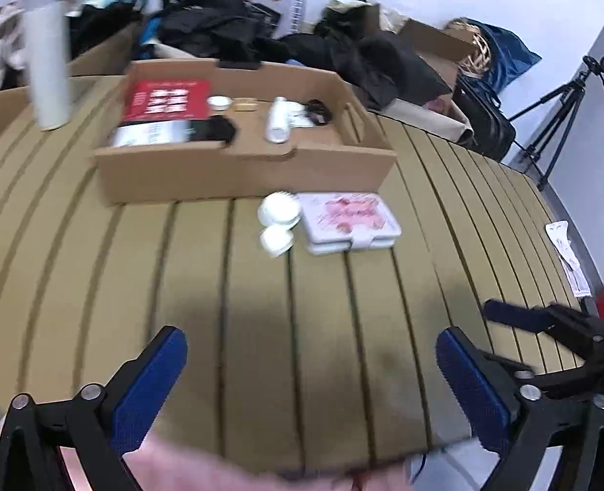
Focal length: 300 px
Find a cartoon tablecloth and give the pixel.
No cartoon tablecloth in this image.
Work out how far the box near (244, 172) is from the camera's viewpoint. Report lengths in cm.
27.4
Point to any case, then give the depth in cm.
(345, 220), 30.1 centimeters
